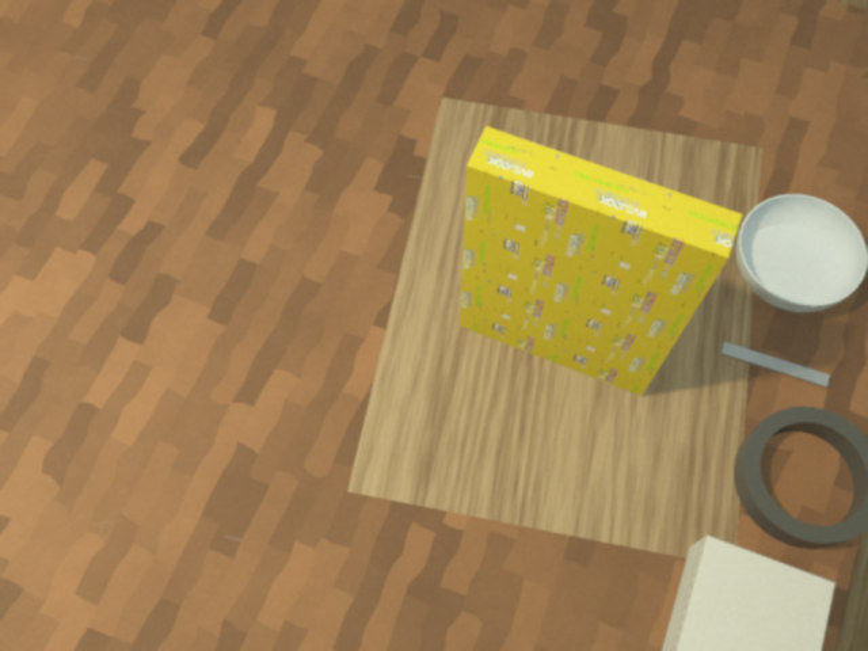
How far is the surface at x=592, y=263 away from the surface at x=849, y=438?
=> around 26 cm
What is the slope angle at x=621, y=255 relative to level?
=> around 90 deg
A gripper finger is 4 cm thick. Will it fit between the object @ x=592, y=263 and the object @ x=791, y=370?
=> yes
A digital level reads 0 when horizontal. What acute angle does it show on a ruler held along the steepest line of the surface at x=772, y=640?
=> around 0 deg
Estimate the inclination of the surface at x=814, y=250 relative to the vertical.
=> around 90 deg
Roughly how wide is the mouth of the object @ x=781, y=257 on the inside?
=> around 10 cm
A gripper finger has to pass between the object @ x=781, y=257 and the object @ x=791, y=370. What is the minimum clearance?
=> around 4 cm
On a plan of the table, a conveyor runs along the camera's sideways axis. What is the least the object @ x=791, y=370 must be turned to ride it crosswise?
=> around 69 deg
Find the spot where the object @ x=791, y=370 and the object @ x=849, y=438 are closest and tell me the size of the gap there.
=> around 3 cm
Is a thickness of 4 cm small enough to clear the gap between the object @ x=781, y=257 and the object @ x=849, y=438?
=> yes
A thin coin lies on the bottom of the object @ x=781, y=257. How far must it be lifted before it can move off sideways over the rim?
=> around 3 cm
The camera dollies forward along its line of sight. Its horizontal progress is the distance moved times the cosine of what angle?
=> around 67 deg
